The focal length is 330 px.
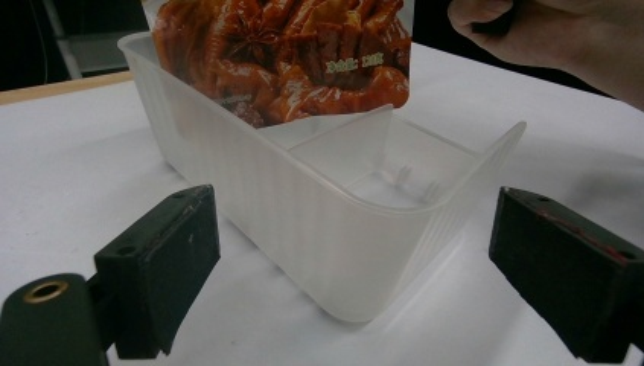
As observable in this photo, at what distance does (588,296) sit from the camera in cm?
6.6

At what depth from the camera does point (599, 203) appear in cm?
27.8

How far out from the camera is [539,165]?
31.9cm

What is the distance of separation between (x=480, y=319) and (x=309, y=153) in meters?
0.14

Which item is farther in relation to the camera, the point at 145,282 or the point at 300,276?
the point at 300,276

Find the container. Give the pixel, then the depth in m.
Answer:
(343, 229), 0.126 m

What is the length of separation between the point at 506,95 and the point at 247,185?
433 millimetres

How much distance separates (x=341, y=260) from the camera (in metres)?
0.14

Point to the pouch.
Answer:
(282, 52)

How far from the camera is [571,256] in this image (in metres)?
0.07

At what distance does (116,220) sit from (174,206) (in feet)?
0.57

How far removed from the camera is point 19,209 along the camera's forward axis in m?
0.22

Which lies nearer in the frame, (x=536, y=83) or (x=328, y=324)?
(x=328, y=324)

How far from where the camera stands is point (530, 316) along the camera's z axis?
18.5 centimetres

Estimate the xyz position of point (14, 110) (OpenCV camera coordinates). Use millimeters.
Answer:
(-298, -70, 319)

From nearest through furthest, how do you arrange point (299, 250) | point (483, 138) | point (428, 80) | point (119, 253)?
point (119, 253) → point (299, 250) → point (483, 138) → point (428, 80)

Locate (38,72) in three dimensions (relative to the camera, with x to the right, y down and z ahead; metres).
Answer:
(-1.194, -0.466, 1.388)

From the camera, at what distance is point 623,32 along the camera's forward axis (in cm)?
20.5

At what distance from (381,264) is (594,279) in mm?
76
